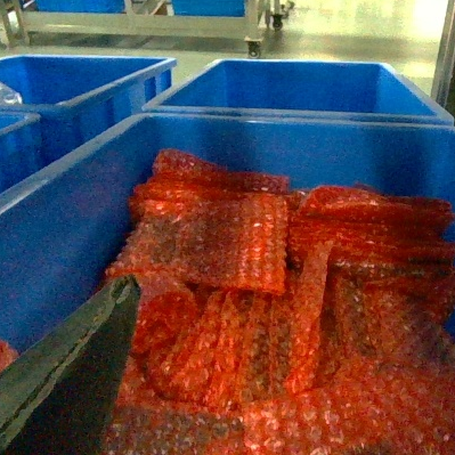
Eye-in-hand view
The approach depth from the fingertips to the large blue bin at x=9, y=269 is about 0.132 m.
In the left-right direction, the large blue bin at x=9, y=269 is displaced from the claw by 0.170 m to the left.
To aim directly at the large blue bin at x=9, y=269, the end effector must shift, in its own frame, down.
